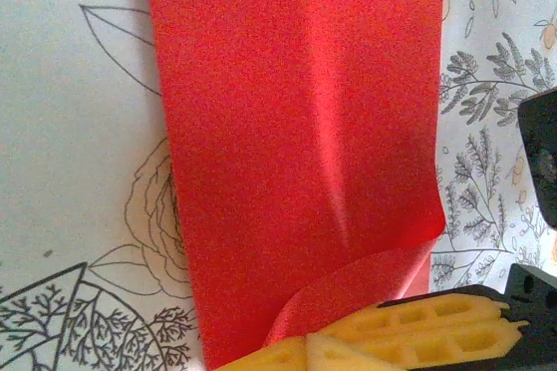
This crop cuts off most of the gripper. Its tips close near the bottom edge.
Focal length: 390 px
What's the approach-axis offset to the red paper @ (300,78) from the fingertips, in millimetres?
about 31mm
